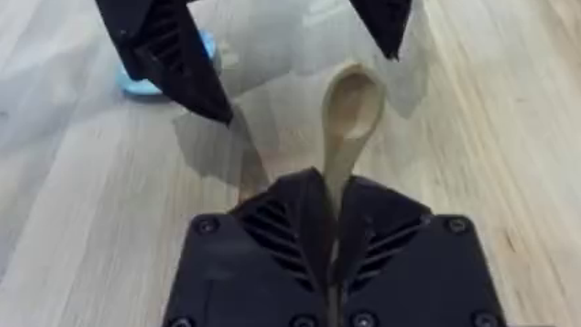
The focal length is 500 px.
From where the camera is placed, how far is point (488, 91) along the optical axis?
315 mm

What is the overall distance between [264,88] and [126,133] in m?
0.102

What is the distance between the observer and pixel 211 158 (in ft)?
1.082

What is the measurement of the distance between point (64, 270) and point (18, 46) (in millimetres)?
268

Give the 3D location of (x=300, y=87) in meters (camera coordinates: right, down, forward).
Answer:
(0.008, -0.055, 0.355)

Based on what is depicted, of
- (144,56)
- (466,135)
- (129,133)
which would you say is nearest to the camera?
(144,56)

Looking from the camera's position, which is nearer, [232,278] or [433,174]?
[232,278]

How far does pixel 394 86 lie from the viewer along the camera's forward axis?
1.104 feet

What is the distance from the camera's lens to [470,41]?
349mm

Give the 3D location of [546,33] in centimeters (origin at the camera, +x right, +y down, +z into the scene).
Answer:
(18.2, -9.3, 33.8)

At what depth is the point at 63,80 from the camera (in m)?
0.420

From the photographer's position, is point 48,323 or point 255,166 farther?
point 255,166

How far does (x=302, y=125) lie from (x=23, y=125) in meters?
0.219

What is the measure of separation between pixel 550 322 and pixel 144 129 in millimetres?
280

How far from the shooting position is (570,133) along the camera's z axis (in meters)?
0.280

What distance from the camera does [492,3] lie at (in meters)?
0.371

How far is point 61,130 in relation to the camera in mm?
379
